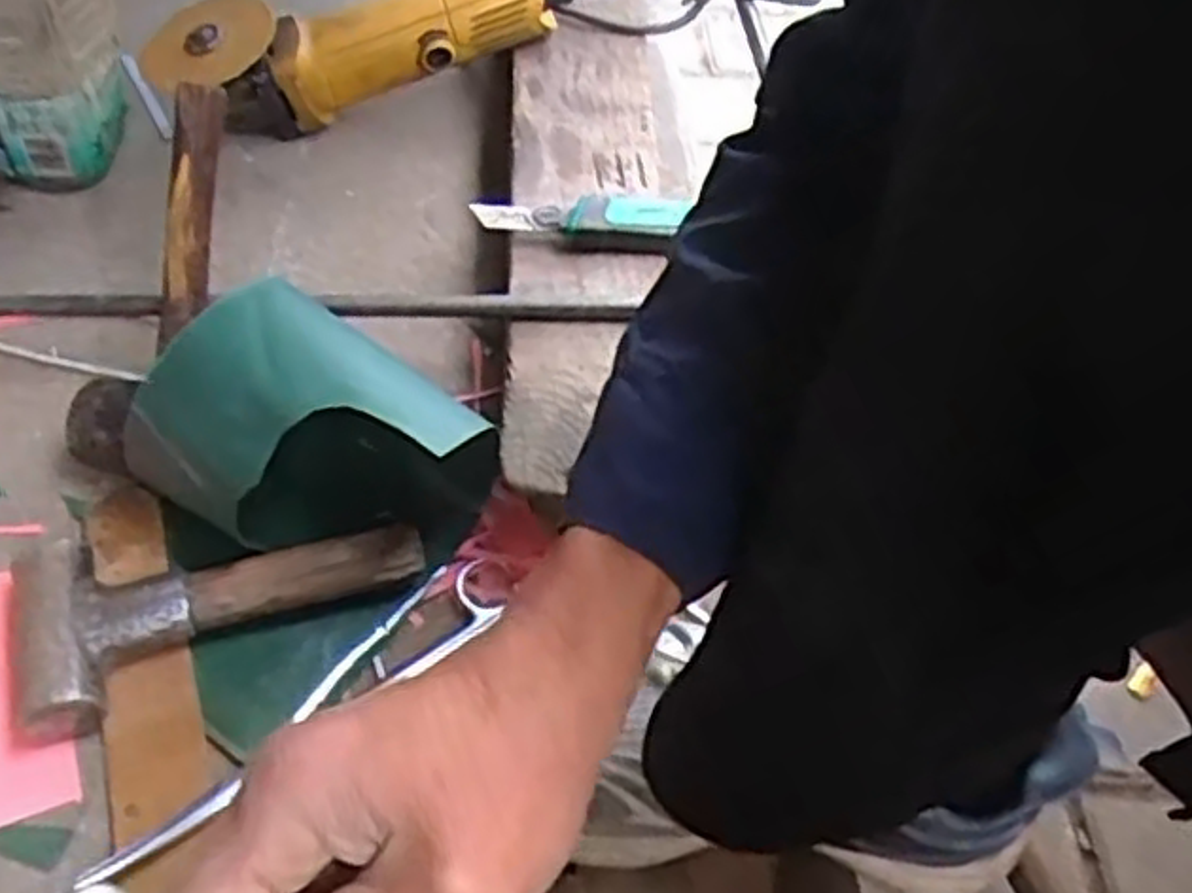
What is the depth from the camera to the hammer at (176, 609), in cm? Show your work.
Opposite edges: (10, 585), (424, 569)
Physical size across the view ≈ 20.5 cm
Size in pixels = √((424 − 10)² + (585 − 569)²) = 414 px
Focal length ≈ 1110 px
Distance from the camera = focal length × physical size / size in pixels = 1110 × 20.5 / 414 = 55.0 cm
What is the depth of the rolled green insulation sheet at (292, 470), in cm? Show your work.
Opposite edges: (203, 723), (496, 430)
Physical size across the view ≈ 20.7 cm
Size in pixels = √((496 − 203)² + (723 − 430)²) = 414 px
Distance from the camera = focal length × physical size / size in pixels = 1110 × 20.7 / 414 = 55.5 cm
